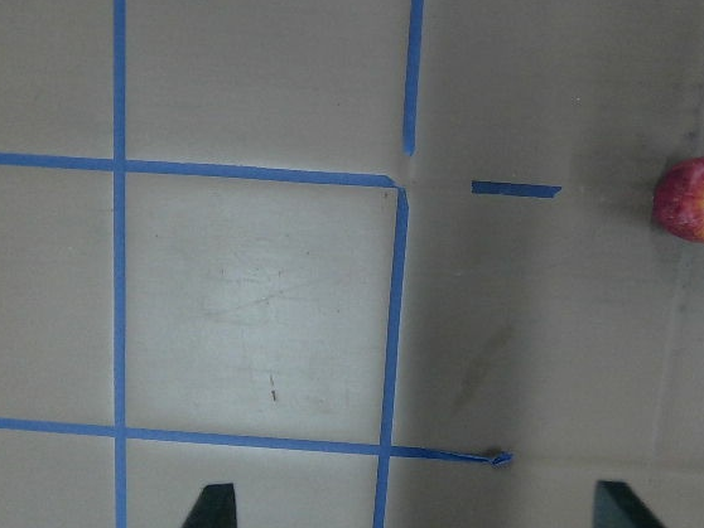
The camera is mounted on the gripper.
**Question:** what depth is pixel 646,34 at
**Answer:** 45.7 centimetres

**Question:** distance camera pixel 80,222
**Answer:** 50.7 centimetres

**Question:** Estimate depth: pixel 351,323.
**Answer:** 50.4 centimetres

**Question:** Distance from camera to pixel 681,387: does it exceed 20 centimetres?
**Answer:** yes

